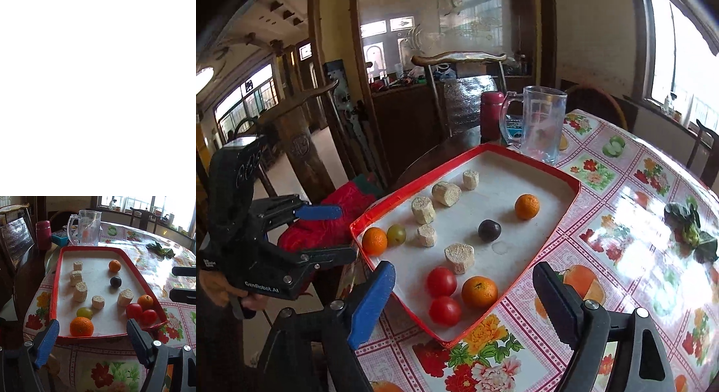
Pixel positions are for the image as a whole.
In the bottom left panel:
the red-rimmed tray at [94, 266] or the green fruit at [84, 313] nearer to camera -> The closer one is the green fruit.
Check whether the width of the dark plum at [116, 281] is under 2.4 inches. Return a boolean. -> true
the magenta flask at [43, 234] vs the dark plum at [116, 281], which is further away -> The magenta flask is farther.
